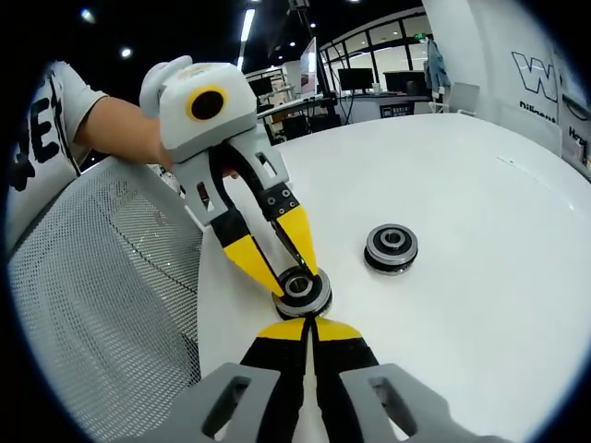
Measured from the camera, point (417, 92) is 165.2 cm away.
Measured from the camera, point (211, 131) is 10.1 cm away.
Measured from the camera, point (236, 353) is 11.4 cm away.
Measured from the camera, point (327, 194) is 25.4 cm away.
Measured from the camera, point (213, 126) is 9.8 cm away.
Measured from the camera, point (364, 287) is 13.8 cm away.
